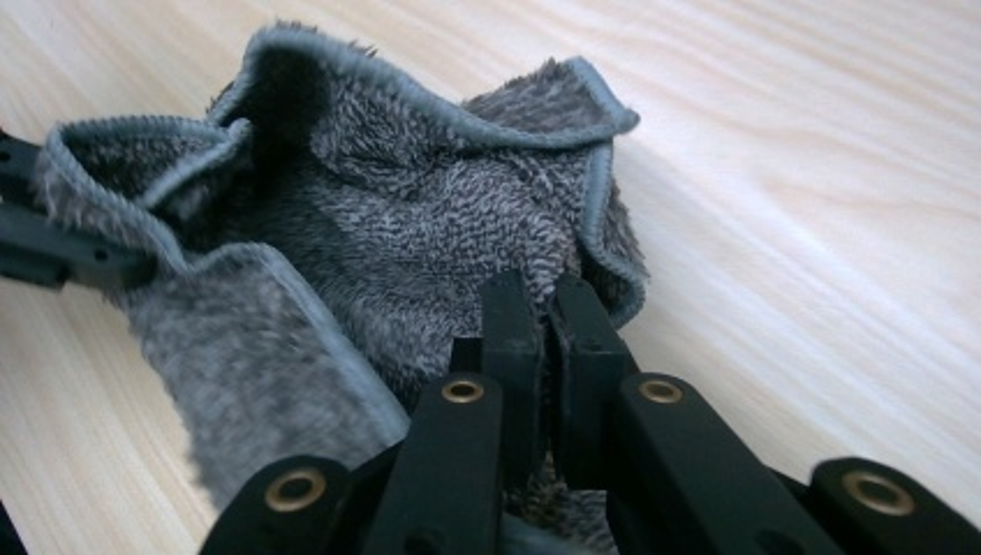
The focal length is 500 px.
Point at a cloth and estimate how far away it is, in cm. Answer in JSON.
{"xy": [329, 206], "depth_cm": 15.2}
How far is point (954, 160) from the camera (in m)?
0.149
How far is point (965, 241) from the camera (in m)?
0.141
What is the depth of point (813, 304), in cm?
14.3
